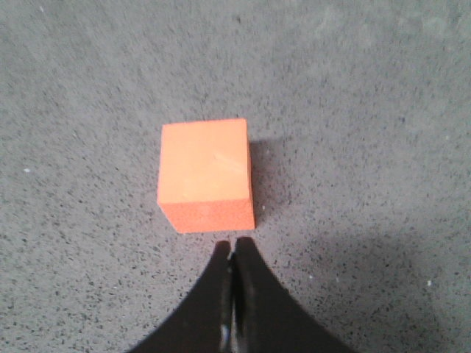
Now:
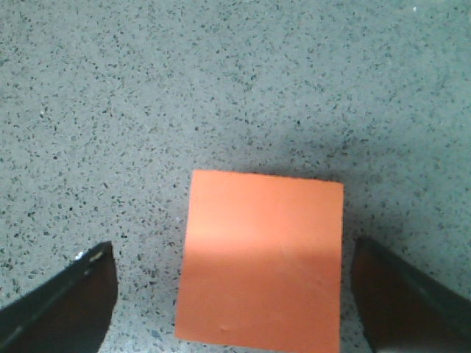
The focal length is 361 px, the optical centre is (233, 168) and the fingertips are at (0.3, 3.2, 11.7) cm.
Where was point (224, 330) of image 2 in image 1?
[185, 196]
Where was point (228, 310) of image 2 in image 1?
[186, 186]
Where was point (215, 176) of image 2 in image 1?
[176, 126]
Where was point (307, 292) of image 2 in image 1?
[229, 170]
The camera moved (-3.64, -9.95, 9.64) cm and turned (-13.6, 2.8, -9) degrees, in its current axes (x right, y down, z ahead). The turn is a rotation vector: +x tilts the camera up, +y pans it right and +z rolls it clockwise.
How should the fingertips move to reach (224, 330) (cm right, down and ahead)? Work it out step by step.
In image 1: (185, 196)
Lens distortion: small
Without the rotation = (185, 196) rotated by (13.6, -2.8, 9) degrees = (169, 100)
Disparity in y = 100 − 330 = -230 px
Pixels from centre = 100 − 168 = -68 px
Depth = (focal length × move down − pixels from centre × move ahead) / disparity = (361 × (-9.95) − (-68) × 9.64) / (-230) = (-3591.95 − (-655.52)) / (-230) = -2936.43 / (-230) = 12.8 cm
Right of the camera = (x − centre x) × depth / focal length = (224 − 233) × 12.8 / 361 = -0.3 cm
Down from the camera = (y − centre y) × depth / focal length = (330 − 168) × 12.8 / 361 = 5.7 cm
Offset = (right, down, depth) − fingertips = (-0.3, 5.7, 12.8) − (0.3, 3.2, 11.7) = (-0.6, 2.5, 1.1) cm
Is that point where the fingertips would close? no
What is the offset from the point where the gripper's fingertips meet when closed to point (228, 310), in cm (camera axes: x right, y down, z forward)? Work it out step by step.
In image 1: (186, 186)
Lens distortion: small
Without the rotation = (186, 186) rotated by (13.6, -2.8, 9) degrees = (171, 90)
Disparity in y = 90 − 310 = -220 px
Pixels from centre = 90 − 168 = -78 px
Depth = (focal length × move down − pixels from centre × move ahead) / disparity = (361 × (-9.95) − (-78) × 9.64) / (-220) = (-3591.95 − (-751.92)) / (-220) = -2840.03 / (-220) = 12.9 cm
Right of the camera = (x − centre x) × depth / focal length = (228 − 233) × 12.9 / 361 = -0.2 cm
Down from the camera = (y − centre y) × depth / focal length = (310 − 168) × 12.9 / 361 = 5.1 cm
Offset = (right, down, depth) − fingertips = (-0.2, 5.1, 12.9) − (0.3, 3.2, 11.7) = (-0.5, 1.9, 1.2) cm
Is that point where the fingertips would close? no
